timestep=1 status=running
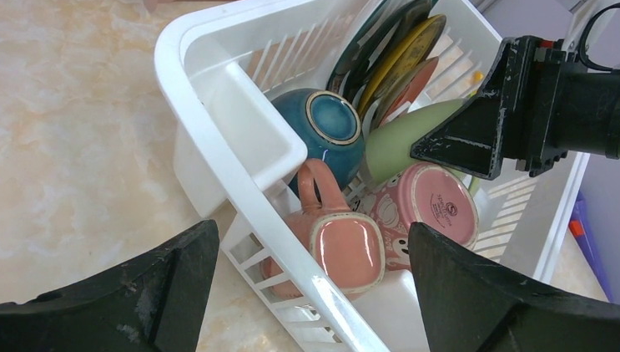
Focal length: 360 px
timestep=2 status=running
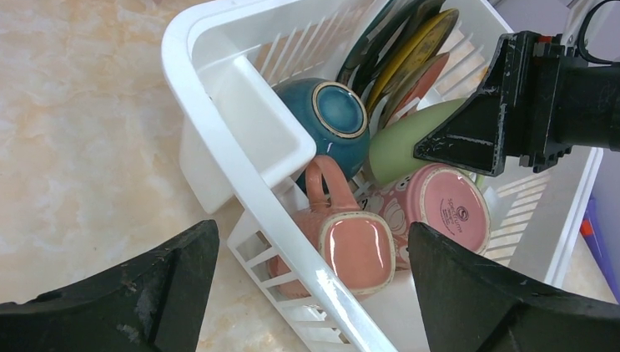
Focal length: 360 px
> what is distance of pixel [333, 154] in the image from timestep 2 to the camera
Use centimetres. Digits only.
32.8
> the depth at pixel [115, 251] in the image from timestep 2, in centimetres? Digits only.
27.8
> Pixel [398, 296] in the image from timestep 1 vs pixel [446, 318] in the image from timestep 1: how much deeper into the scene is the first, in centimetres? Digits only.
17.6
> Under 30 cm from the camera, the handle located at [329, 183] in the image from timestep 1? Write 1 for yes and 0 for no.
1
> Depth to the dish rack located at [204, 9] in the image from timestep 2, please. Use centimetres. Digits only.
22.4
